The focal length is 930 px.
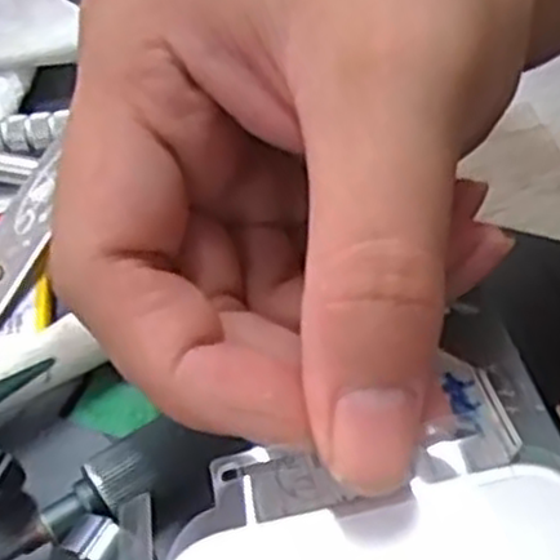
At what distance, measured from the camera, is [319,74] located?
0.513 ft

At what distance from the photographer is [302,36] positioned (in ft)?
0.519

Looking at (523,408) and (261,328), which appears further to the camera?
(523,408)

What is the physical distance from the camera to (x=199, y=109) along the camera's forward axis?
0.166m

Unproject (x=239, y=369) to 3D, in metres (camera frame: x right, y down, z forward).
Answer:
(-0.007, 0.015, 0.160)

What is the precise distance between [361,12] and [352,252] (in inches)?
1.55

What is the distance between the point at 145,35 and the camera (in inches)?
6.45

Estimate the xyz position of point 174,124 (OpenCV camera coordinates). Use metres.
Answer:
(-0.018, -0.027, 0.165)

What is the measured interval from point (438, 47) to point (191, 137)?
0.046 m

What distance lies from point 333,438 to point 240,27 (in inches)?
2.83

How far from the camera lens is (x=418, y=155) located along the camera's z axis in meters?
0.149

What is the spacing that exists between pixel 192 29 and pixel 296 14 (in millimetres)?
18

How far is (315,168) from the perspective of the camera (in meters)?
0.156

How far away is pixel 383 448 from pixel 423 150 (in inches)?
1.93

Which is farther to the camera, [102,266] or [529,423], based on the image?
[529,423]

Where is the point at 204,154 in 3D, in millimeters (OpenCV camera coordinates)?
(-14, -23, 171)

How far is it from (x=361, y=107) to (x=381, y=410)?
0.162ft

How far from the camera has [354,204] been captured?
0.150 m

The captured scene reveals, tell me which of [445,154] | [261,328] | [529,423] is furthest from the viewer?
[529,423]

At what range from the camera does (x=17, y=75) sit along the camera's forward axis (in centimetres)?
28.0

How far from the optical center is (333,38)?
15.5cm

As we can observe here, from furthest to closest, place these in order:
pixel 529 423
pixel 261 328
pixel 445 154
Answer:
pixel 529 423 > pixel 261 328 > pixel 445 154
